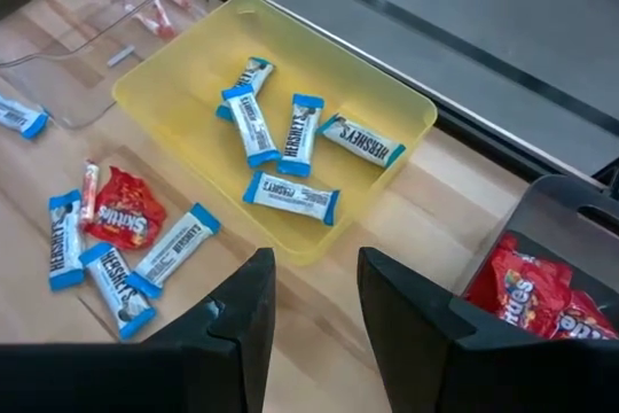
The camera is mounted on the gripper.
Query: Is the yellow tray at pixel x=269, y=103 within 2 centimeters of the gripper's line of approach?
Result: no
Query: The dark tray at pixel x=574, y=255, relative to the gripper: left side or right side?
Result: right
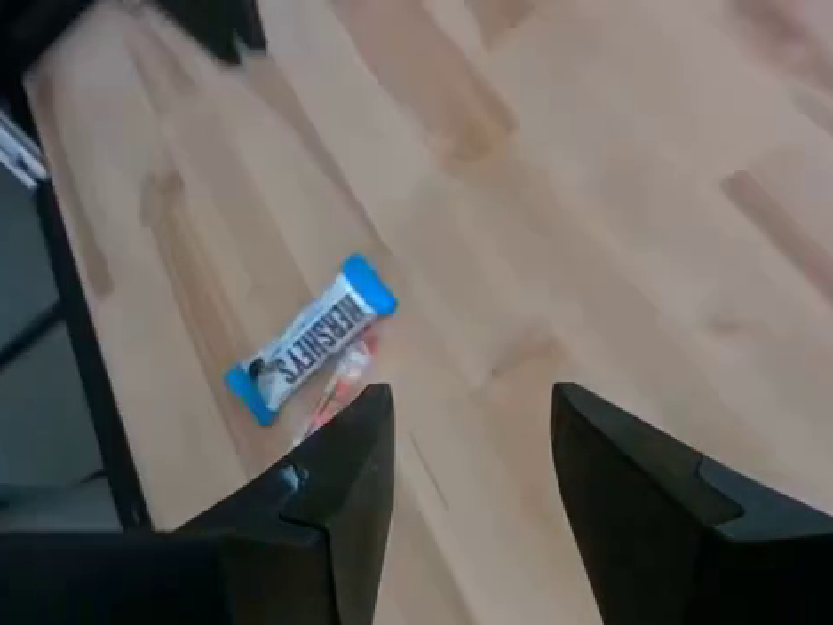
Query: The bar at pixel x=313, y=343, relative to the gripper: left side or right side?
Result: left
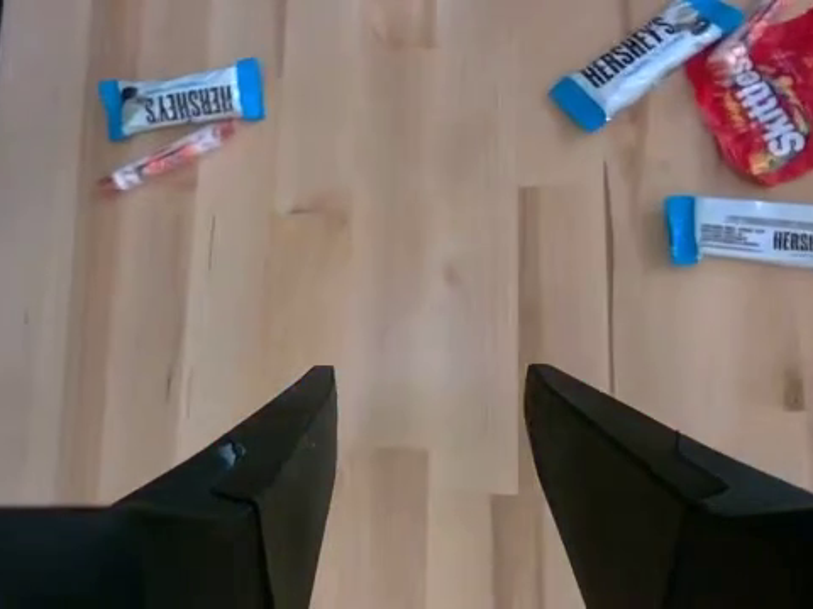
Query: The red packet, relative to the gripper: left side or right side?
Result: right
